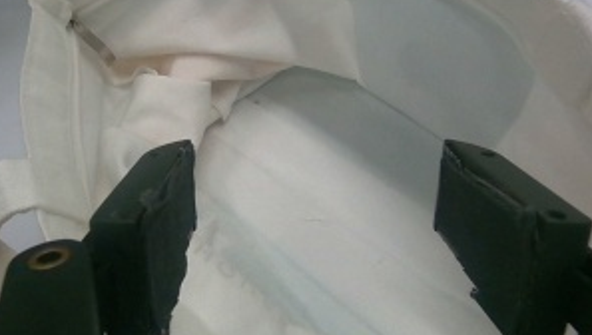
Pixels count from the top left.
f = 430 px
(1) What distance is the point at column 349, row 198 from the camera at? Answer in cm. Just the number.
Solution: 24.0
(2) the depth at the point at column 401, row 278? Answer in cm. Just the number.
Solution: 21.1
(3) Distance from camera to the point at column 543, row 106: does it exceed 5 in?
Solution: Yes.
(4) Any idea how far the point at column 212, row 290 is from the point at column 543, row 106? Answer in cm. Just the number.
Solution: 16.4
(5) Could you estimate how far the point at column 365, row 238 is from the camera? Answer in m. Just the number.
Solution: 0.225
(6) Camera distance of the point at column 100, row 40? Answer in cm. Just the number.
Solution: 25.0
